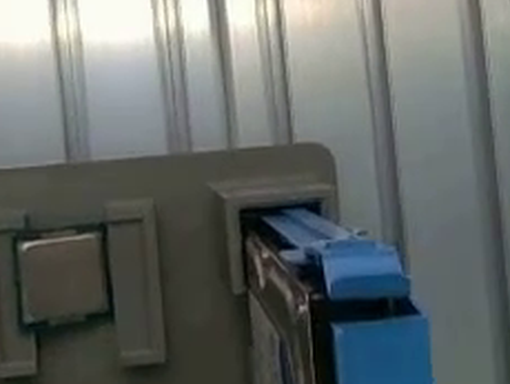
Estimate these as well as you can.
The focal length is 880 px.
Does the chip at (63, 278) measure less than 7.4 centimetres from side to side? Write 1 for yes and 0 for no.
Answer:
1
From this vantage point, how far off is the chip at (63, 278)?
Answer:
I'd estimate 323 millimetres.
